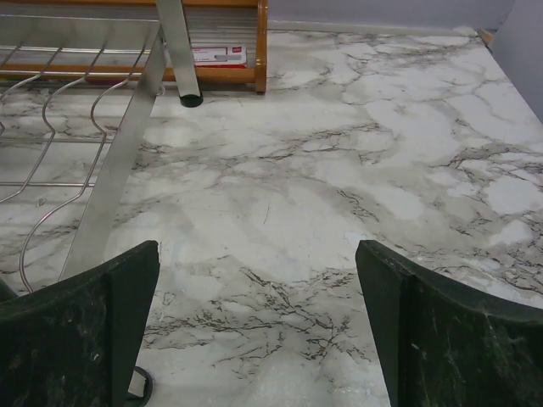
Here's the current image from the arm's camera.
Query: Were the rack leg at pixel x=189, y=89 moved across to the gripper's other side, would it appear right of the gripper in the image?
(1) yes
(2) no
Result: 1
Query: If arms enter from the left and right edges of the photo and the nearer arm always does the grasp, should the right arm take the rack leg at pixel x=189, y=89?
(1) yes
(2) no
Result: 2
Query: Sorting detections by x descending, would the dish rack at pixel x=49, y=41 come after or before an object sitting exactly at the image centre?
(1) before
(2) after
Result: 2
Query: For a narrow frame that holds only half the photo, right or left, which half should go in so the part of the dish rack at pixel x=49, y=41 is included?
(1) right
(2) left
Result: 2
